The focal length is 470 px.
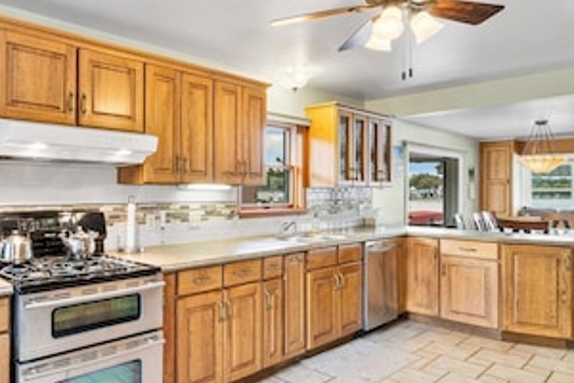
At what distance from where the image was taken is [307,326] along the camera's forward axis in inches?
144

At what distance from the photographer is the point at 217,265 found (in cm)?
283

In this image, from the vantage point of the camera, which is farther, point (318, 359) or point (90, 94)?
point (318, 359)

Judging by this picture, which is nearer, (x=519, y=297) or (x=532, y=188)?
(x=519, y=297)

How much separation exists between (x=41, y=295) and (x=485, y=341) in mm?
3920

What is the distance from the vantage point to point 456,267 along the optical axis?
4.84 metres

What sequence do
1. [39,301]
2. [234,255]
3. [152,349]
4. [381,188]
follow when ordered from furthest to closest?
1. [381,188]
2. [234,255]
3. [152,349]
4. [39,301]

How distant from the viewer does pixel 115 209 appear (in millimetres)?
2982

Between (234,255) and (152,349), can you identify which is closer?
(152,349)

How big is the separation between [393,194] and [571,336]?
7.12ft

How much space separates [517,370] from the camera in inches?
157

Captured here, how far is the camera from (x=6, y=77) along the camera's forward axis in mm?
2039

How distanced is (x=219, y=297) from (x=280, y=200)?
193 centimetres

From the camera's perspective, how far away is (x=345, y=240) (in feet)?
13.6

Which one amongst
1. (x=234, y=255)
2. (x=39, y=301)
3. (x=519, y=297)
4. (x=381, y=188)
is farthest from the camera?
(x=381, y=188)

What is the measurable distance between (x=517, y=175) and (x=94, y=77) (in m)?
8.42

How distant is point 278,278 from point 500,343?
2.27 m

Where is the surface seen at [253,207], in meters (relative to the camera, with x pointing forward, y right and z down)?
(4.21, -0.35, 0.14)

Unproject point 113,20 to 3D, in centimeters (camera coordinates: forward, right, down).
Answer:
(277, -111, -109)

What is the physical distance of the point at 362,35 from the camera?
2807 millimetres

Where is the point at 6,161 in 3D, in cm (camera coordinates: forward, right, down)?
(236, -160, -17)

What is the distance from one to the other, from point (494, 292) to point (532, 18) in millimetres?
2334

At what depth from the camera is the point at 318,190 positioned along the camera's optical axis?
16.7 feet
